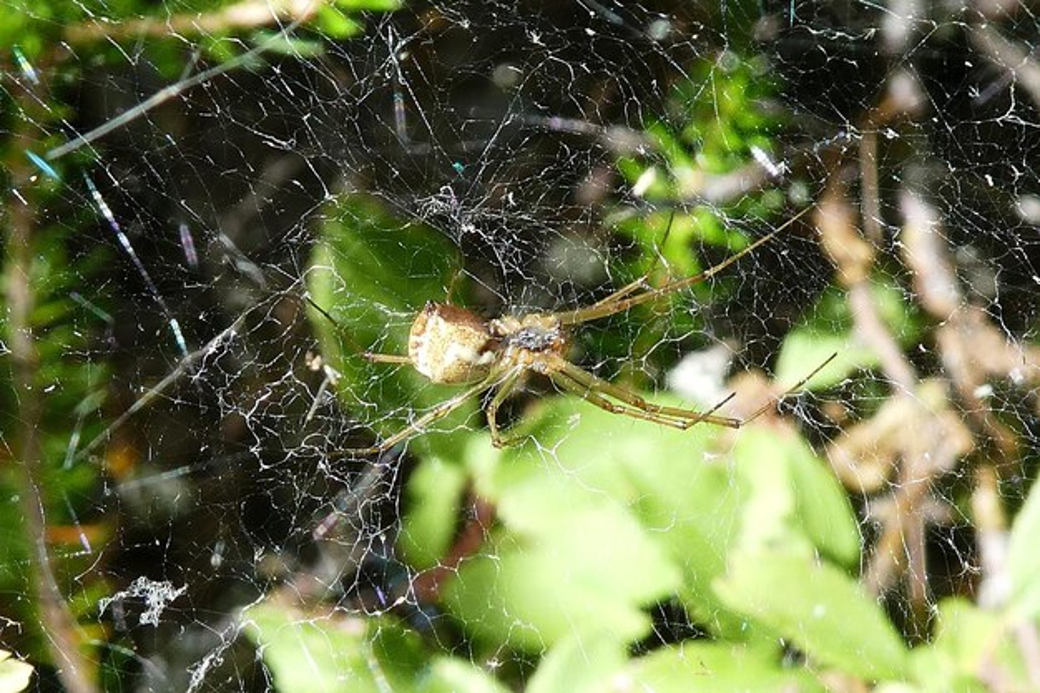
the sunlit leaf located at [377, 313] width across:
0.3 inches
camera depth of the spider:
3.1 inches
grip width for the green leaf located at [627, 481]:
0.6 inches
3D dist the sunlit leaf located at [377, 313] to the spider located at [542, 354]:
0.4 inches
